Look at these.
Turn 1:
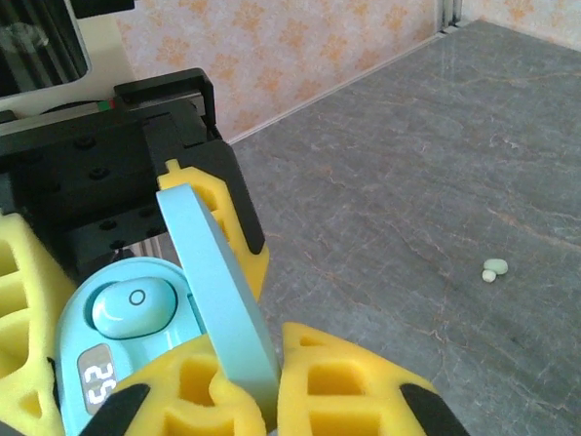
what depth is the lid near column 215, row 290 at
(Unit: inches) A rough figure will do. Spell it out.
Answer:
three inches
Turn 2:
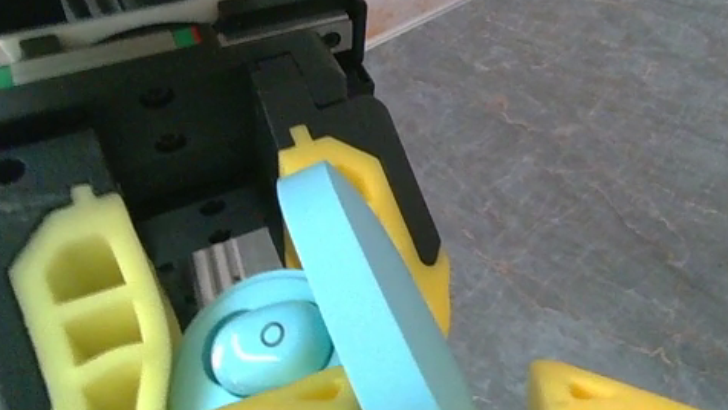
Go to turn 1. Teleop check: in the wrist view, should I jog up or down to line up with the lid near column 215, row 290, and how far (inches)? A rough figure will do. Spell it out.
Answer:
up: one inch
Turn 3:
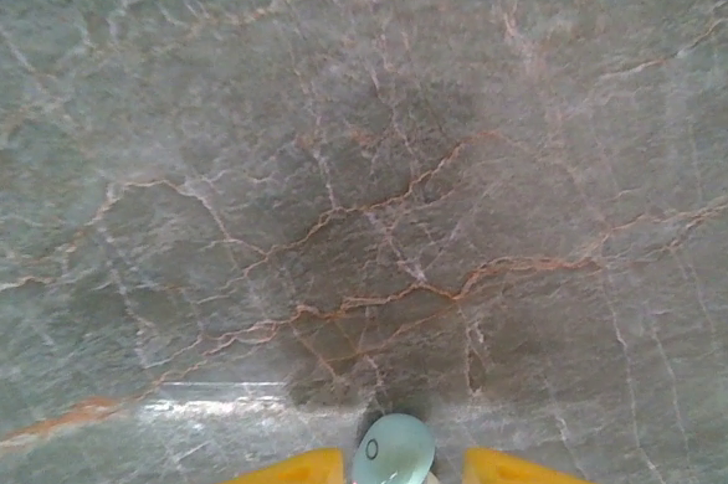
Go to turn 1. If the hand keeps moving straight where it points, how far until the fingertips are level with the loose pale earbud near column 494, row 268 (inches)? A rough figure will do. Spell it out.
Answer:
ten inches
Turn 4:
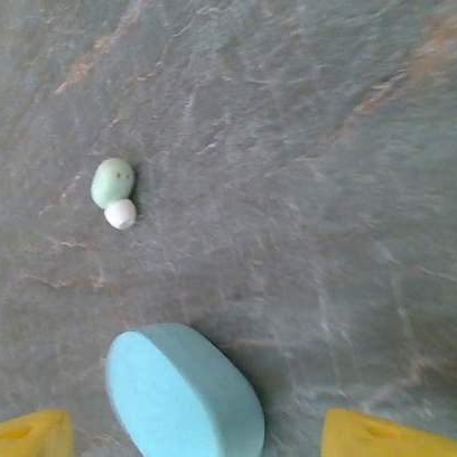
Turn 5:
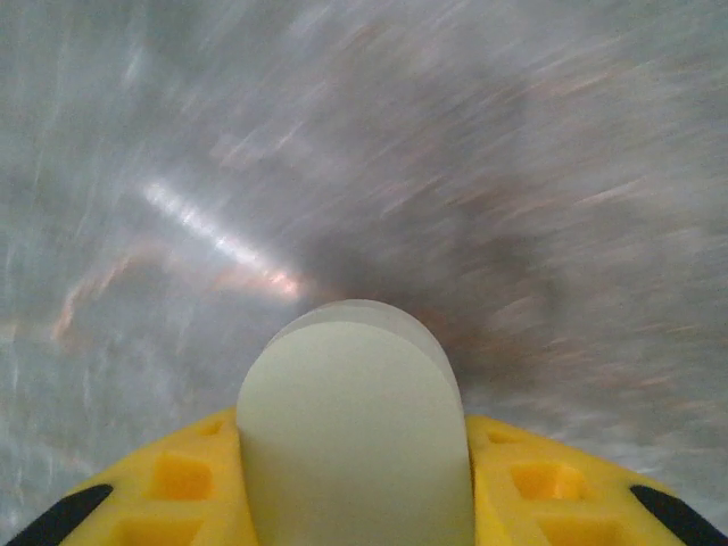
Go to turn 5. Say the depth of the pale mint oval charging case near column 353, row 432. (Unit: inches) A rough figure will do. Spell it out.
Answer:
three inches
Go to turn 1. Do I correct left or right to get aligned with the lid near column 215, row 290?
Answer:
left
